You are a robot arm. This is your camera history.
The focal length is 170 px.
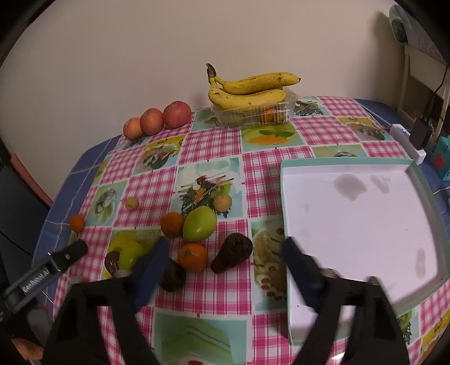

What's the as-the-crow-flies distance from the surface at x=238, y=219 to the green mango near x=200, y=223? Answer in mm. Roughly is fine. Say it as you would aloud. Fifty-five millimetres.
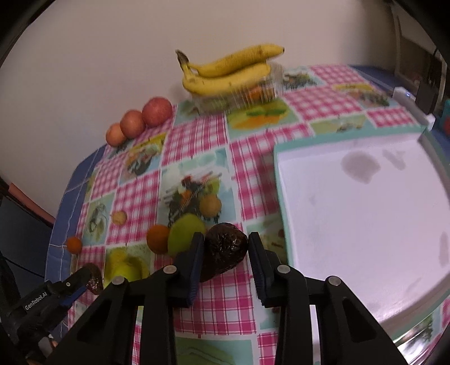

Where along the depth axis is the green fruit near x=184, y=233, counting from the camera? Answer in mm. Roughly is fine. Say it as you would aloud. One hundred sixty-seven millimetres.
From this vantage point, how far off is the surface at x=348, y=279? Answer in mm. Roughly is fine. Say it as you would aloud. One hundred sixteen millimetres.
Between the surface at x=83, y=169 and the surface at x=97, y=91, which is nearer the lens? The surface at x=97, y=91.
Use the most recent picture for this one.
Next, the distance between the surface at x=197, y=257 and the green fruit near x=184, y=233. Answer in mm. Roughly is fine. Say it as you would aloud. Eighty-three millimetres.
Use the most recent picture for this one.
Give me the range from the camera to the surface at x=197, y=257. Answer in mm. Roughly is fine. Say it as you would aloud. Eighty-eight millimetres.
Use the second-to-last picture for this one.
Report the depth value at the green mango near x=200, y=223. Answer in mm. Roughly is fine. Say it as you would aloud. Two hundred millimetres.
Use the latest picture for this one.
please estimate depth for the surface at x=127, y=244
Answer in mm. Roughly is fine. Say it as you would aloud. Two hundred thirty millimetres.
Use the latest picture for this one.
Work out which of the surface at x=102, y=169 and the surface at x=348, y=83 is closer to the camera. The surface at x=348, y=83.
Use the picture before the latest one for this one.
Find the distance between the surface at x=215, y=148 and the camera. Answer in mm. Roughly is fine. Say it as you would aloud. Three hundred twenty-four millimetres.
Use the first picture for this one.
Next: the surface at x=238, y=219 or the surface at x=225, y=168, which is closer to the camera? The surface at x=238, y=219.
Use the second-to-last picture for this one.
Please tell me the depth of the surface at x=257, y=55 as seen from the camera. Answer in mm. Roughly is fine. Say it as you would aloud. Three hundred forty-seven millimetres.
